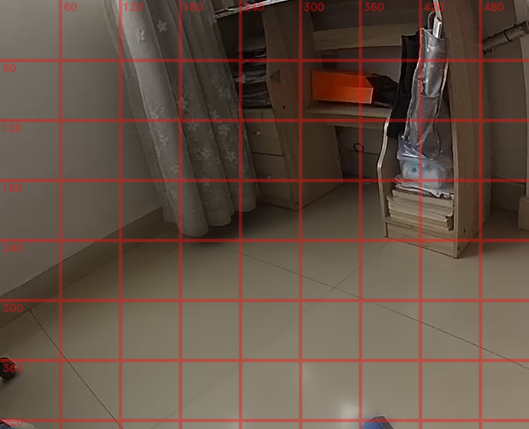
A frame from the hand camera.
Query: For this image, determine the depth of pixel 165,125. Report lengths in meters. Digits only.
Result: 1.20
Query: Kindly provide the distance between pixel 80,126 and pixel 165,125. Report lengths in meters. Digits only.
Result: 0.33
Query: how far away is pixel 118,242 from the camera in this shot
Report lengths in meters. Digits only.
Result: 1.43
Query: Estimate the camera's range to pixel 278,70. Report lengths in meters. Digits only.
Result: 1.33
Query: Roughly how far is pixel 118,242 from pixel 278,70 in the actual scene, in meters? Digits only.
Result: 0.81
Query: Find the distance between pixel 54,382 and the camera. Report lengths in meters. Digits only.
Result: 0.87
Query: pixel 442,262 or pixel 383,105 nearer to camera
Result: pixel 442,262
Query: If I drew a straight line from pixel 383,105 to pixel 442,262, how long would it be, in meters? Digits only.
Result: 0.52
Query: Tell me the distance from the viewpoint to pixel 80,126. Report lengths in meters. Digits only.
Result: 1.29
